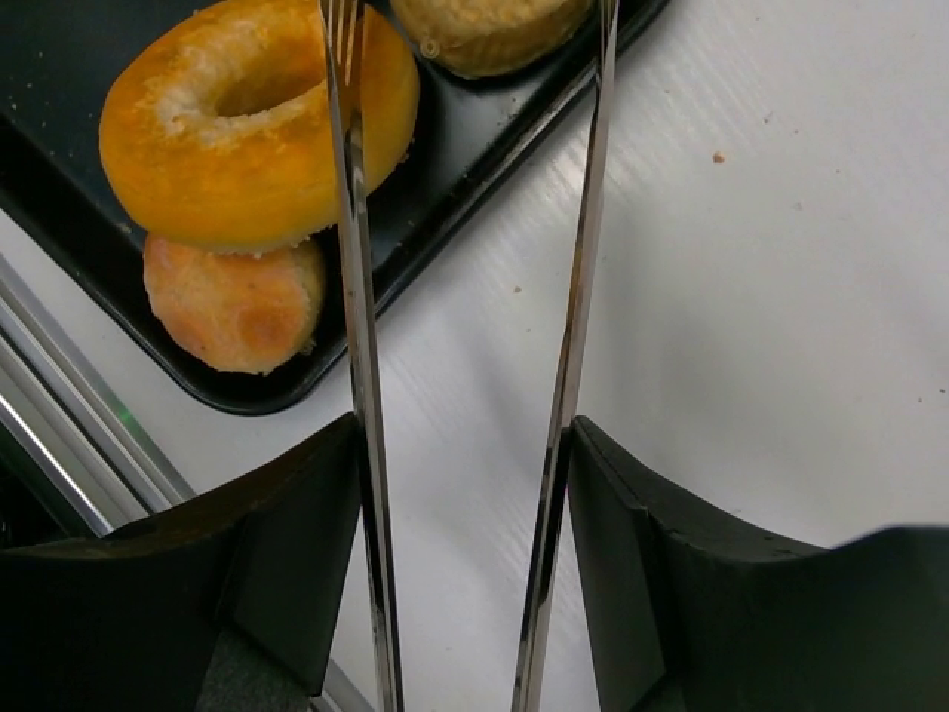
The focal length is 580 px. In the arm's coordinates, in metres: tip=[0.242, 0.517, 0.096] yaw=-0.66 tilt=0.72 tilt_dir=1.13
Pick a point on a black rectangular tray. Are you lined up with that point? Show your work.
Black rectangular tray: pixel (64, 51)
Where the gripper would land, going straight down: (509, 372)
Gap right in the image ≈ -0.174 m
Gap up in the image ≈ 0.121 m
Image right, in the arm's axes = (cos(yaw), sin(yaw)) = (cos(-0.66), sin(-0.66)) = (0.790, -0.613)
Image up, in the arm's axes = (-sin(yaw), cos(yaw)) = (0.613, 0.790)
Move = gap right × image right + gap up × image up = -0.174 × (0.790, -0.613) + 0.121 × (0.613, 0.790) = (-0.063, 0.202) m
Target = tip + move = (0.242, 0.517) + (-0.063, 0.202) = (0.179, 0.719) m
Distance to move = √((-0.063)² + 0.202²) = 0.212 m
Lined up (within 0.02 m)? 0.212 ≥ 0.02, so no
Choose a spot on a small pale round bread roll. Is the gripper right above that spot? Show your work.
Small pale round bread roll: pixel (242, 312)
Where the gripper would land, going straight down: (509, 372)
Gap right in the image ≈ -0.084 m
Gap up in the image ≈ 0.025 m
Image right, in the arm's axes = (cos(yaw), sin(yaw)) = (cos(-0.66), sin(-0.66)) = (0.790, -0.613)
Image up, in the arm's axes = (-sin(yaw), cos(yaw)) = (0.613, 0.790)
Move = gap right × image right + gap up × image up = -0.084 × (0.790, -0.613) + 0.025 × (0.613, 0.790) = (-0.051, 0.071) m
Target = tip + move = (0.242, 0.517) + (-0.051, 0.071) = (0.191, 0.588) m
Distance to move = √((-0.051)² + 0.071²) = 0.087 m
Lined up (within 0.02 m)? 0.087 ≥ 0.02, so no
